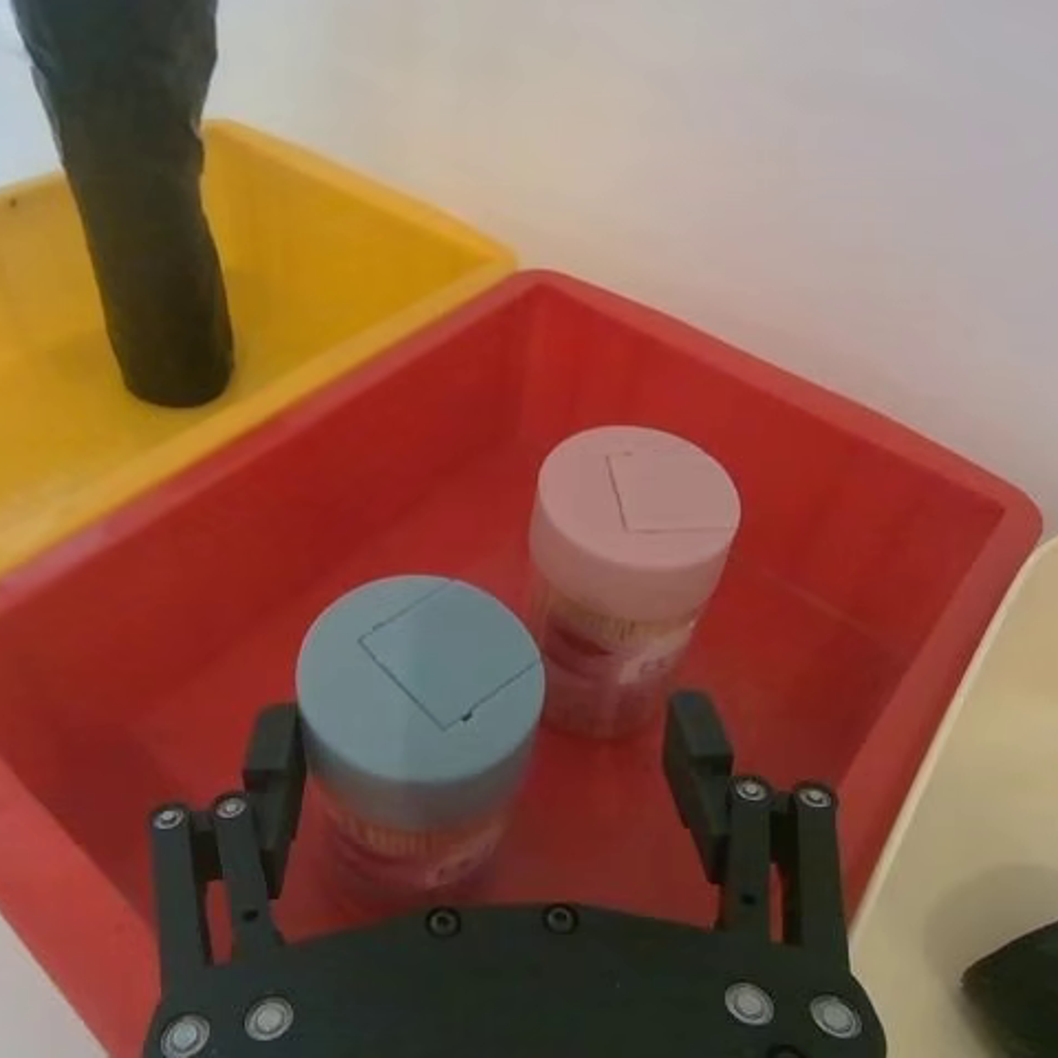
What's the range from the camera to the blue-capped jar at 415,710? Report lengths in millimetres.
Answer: Depth: 166 mm.
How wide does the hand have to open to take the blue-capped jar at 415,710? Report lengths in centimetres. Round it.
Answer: About 5 cm, judging by the image.
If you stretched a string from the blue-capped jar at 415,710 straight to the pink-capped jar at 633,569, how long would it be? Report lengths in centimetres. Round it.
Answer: Just about 6 cm.
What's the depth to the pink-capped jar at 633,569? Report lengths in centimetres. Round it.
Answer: It's roughly 20 cm from the lens.
